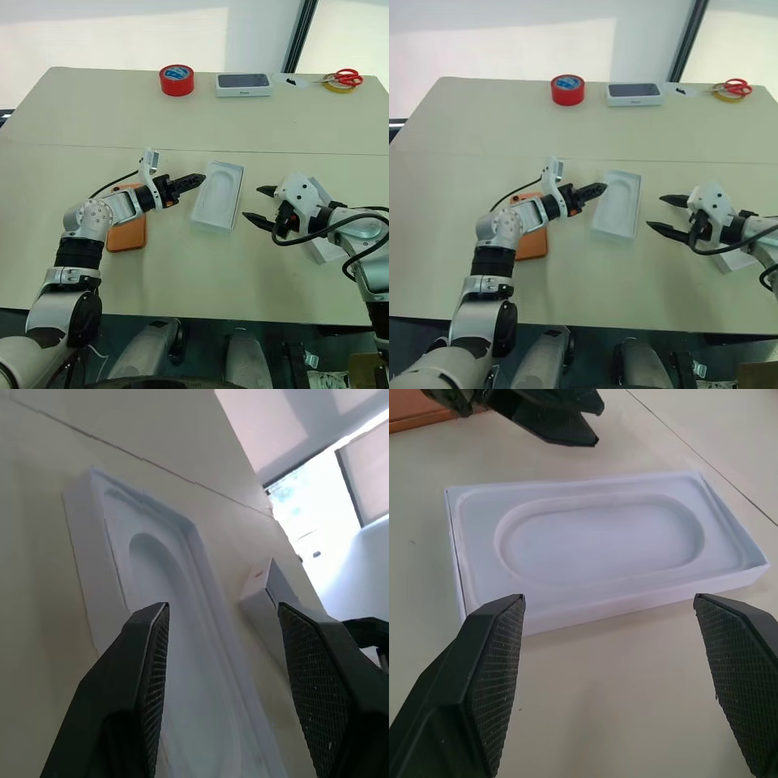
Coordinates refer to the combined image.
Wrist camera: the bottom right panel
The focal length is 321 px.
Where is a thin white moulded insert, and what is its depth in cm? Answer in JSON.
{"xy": [599, 547], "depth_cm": 20.2}
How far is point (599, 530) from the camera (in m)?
0.211
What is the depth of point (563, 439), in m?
0.187
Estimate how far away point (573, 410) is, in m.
0.179
